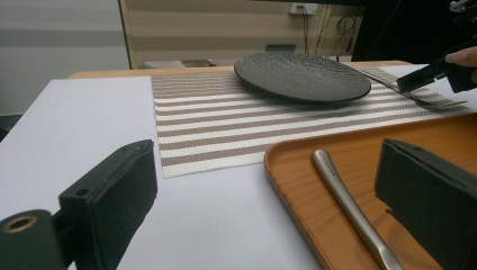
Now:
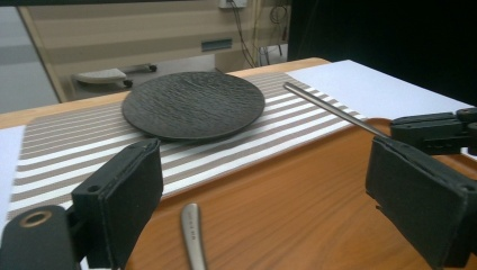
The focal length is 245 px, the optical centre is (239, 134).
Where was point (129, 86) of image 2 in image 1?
hidden
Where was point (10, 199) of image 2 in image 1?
[156, 123]
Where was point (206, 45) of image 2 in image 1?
[270, 48]
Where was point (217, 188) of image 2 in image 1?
[341, 143]
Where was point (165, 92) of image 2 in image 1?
[268, 66]
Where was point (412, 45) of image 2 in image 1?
out of view
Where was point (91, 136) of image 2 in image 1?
[208, 91]
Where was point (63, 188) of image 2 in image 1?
[197, 123]
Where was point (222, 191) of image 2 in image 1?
[345, 147]
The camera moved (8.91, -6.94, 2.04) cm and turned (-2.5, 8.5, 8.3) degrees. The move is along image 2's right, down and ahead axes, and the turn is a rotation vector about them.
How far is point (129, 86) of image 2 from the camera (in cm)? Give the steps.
Match in image 1: hidden, so can't triangulate
Depth ≈ 182.0 cm
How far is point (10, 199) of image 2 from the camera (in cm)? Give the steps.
Match in image 1: (156, 123)
Lens distortion: small
Corrected for the turn = (156, 123) rotated by (2.5, -8.5, -8.3) degrees = (111, 127)
Disparity in x = 111 - 10 = 101 px
Pixels from centre = 111 - 239 = -128 px
Depth = (focal length · move right - pixels from centre · move ahead) / disparity = (245 · 8.91 - (-128) · 2.04) / 101 = (2182.95 - (-261.12)) / 101 = 2444.07 / 101 = 24.2 cm
